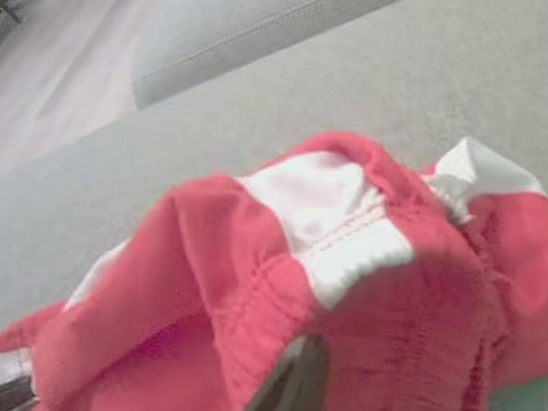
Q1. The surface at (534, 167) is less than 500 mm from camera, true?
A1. yes

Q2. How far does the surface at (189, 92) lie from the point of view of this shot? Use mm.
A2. 500 mm

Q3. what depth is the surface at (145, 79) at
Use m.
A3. 0.733 m

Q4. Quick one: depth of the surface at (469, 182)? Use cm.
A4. 18.4 cm

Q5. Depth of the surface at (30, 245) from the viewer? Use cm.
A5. 43.8 cm

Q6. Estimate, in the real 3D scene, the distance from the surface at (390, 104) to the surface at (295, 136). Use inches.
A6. 2.3 in

